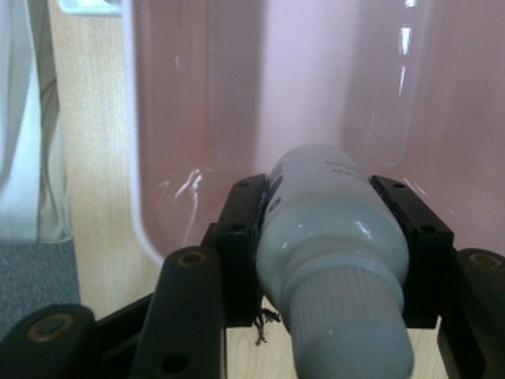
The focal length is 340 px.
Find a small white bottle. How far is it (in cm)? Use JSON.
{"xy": [332, 256], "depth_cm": 6.5}
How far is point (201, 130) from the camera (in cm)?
22.4
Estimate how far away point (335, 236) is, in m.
0.070
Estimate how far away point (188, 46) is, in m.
0.205
